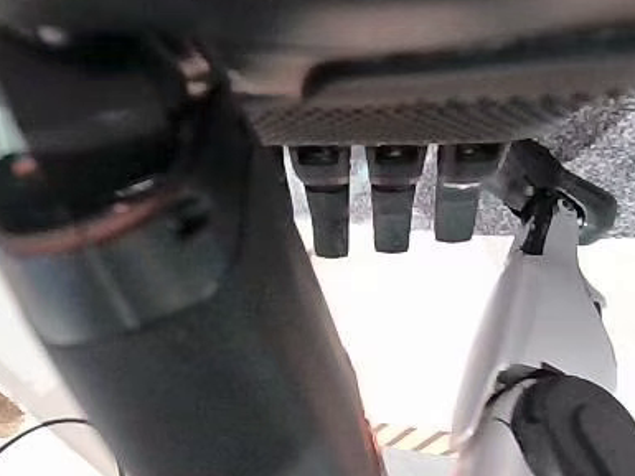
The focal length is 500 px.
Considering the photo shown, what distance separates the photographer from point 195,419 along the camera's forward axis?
0.071 m

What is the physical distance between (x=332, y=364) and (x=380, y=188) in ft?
0.293

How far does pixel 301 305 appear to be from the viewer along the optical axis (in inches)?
2.96

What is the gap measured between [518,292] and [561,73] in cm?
36.5

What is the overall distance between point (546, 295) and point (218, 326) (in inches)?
15.28

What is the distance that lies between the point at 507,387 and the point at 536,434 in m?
0.042

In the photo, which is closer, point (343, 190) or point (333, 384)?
point (333, 384)

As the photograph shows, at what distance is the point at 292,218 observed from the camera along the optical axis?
75 mm

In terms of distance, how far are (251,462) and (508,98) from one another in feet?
0.218

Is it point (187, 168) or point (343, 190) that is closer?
point (187, 168)

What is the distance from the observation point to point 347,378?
0.290 feet

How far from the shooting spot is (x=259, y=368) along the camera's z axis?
72mm

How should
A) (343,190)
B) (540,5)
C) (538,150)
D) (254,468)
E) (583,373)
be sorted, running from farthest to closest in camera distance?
1. (538,150)
2. (583,373)
3. (343,190)
4. (254,468)
5. (540,5)

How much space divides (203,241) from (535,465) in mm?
286

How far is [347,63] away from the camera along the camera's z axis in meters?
0.058

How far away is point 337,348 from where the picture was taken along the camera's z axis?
0.085 metres

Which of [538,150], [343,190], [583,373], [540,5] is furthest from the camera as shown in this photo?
[538,150]

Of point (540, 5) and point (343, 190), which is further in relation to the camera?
point (343, 190)

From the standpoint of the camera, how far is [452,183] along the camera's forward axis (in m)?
0.149

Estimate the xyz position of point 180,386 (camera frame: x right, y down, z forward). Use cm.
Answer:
(-1.9, 2.0, 6.8)

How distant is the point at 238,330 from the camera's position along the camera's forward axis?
0.069 metres

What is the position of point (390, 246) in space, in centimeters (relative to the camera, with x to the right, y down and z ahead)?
(2.8, 0.3, 19.0)

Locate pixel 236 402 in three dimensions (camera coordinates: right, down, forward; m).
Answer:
(-0.012, 0.024, 0.072)
